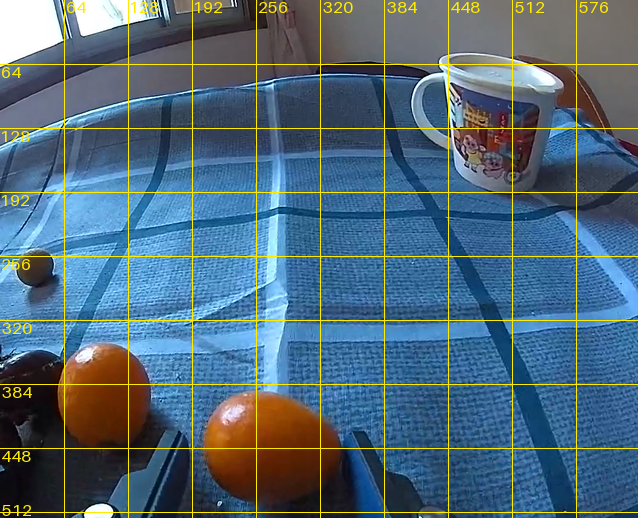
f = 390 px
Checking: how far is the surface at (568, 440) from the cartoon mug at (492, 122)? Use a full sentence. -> The Euclidean distance from the surface at (568, 440) to the cartoon mug at (492, 122) measures 21.3 cm.
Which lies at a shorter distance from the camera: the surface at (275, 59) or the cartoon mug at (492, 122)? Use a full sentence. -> Of the surface at (275, 59) and the cartoon mug at (492, 122), nearest the camera position is the cartoon mug at (492, 122).
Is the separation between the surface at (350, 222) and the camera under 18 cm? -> no
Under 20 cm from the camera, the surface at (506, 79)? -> no
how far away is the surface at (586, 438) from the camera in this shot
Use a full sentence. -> Seen from the camera, the surface at (586, 438) lies at a depth of 11.7 cm.
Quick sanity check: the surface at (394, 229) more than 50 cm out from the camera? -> no
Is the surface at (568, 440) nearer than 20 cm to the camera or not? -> yes
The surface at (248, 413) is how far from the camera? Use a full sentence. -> The photo places the surface at (248, 413) at a depth of 9.8 cm.
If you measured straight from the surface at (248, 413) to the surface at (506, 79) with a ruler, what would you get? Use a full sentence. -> The surface at (506, 79) lies at a distance from the surface at (248, 413) of about 29.5 cm.
